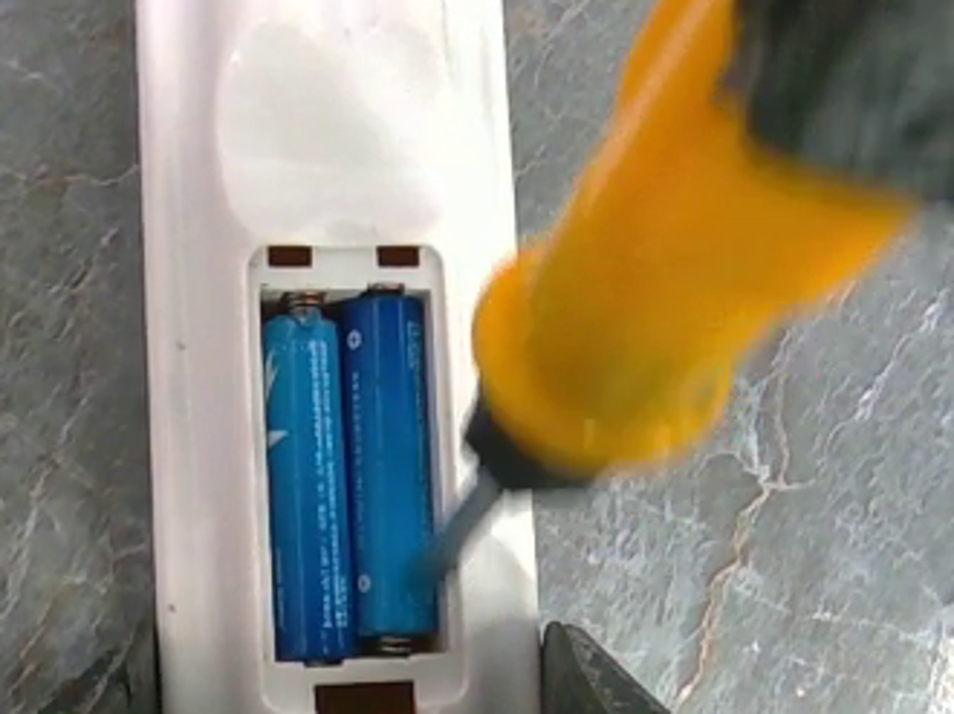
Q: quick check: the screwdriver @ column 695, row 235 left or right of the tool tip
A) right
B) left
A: A
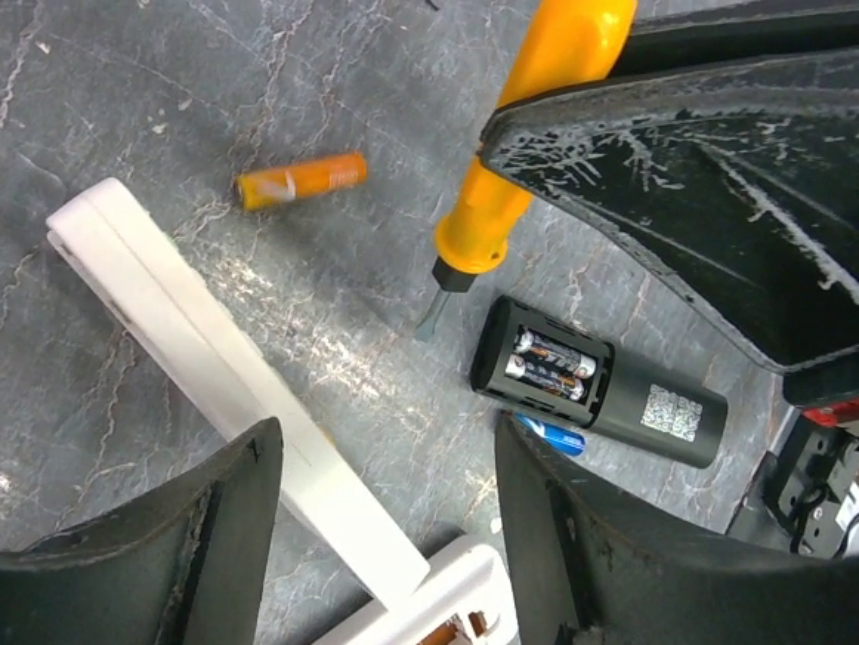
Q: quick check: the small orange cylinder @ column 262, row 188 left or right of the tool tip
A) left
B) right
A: A
